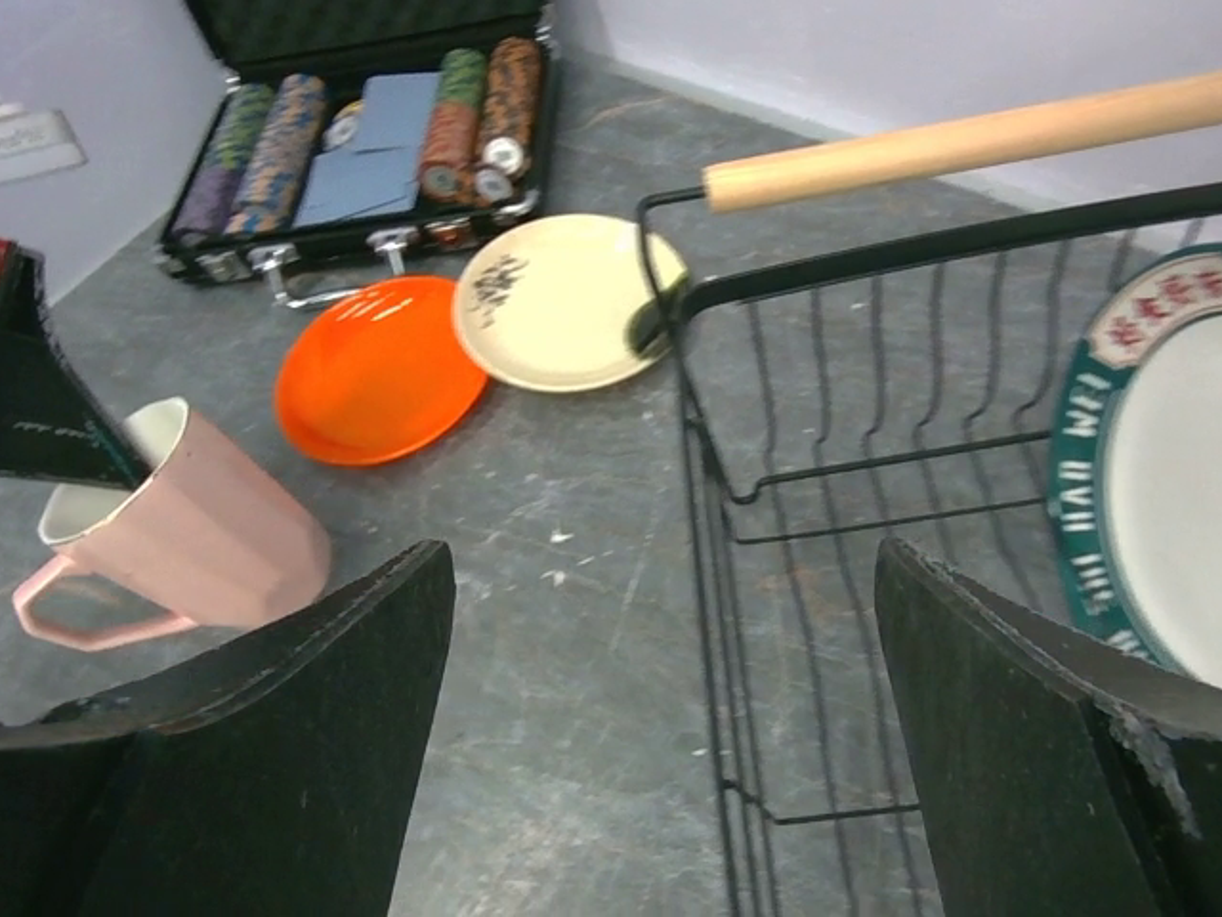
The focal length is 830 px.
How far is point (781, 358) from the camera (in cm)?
50.8
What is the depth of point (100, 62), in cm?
67.3
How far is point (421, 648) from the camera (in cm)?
12.7
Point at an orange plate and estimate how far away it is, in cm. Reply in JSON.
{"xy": [380, 383], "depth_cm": 54.3}
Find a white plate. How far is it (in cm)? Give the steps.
Position in the image: (554, 295)
Opposite edges: (455, 318), (652, 292)
Apparent span = √((652 - 455)² + (318 - 292)²) = 199 px
Physical span ≈ 12.9 cm
Depth = focal length · physical span / apparent span = 830 · 12.9 / 199 = 53.8 cm
